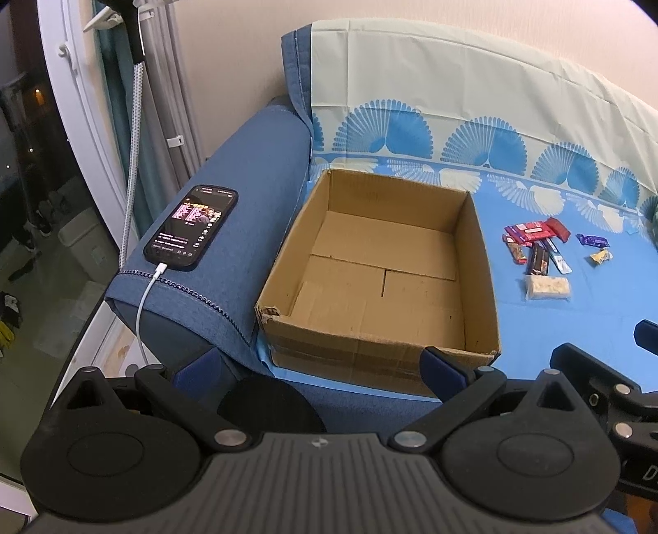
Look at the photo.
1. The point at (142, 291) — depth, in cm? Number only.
30.8
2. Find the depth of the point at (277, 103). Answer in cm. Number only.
78.4
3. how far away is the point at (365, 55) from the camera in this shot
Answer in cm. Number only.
62.2
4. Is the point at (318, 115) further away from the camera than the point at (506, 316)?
Yes
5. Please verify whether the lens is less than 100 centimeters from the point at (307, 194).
Yes
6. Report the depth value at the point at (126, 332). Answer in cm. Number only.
96.3
